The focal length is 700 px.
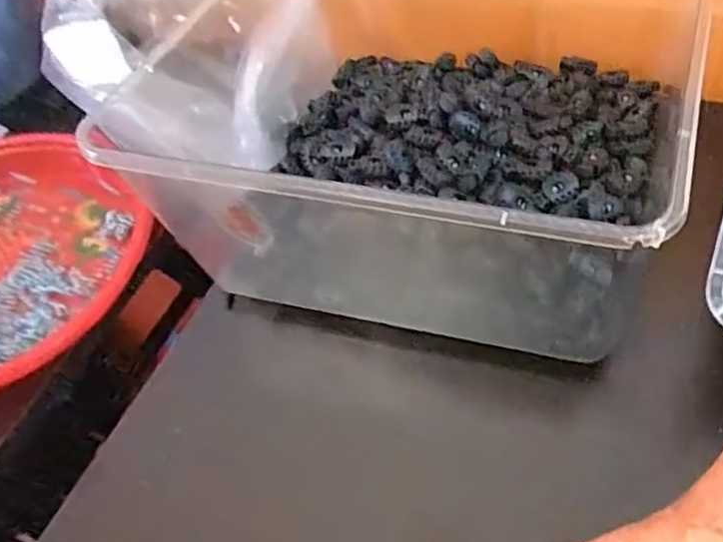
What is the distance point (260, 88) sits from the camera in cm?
52.0

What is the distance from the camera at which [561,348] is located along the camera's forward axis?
1.248 ft

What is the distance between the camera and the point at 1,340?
1.667ft

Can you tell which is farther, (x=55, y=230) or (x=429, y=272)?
(x=55, y=230)

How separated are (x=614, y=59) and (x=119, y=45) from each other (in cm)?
40.8

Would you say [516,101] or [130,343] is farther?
[130,343]

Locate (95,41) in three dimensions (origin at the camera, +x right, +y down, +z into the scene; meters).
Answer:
(-0.213, -0.189, 0.623)

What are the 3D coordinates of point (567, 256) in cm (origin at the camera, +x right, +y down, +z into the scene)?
(11.7, -0.8, 38.4)

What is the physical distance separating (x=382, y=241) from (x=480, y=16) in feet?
0.899

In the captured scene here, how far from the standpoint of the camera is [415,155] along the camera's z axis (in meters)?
0.427

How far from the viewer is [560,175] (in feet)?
1.325

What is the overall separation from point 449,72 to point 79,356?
13.60 inches

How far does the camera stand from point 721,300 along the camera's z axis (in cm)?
33.0

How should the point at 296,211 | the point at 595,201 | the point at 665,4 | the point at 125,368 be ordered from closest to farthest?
the point at 595,201 → the point at 296,211 → the point at 665,4 → the point at 125,368

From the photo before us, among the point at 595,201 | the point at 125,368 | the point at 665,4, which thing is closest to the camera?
the point at 595,201

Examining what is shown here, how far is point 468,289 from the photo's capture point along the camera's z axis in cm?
40.4

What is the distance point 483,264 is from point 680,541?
0.180 m

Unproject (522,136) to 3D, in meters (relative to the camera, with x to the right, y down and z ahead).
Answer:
(0.100, -0.083, 0.425)

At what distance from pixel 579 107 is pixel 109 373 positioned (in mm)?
383

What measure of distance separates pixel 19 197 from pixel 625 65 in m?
0.484

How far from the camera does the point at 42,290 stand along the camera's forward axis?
0.529 metres

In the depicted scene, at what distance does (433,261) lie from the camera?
1.332 ft
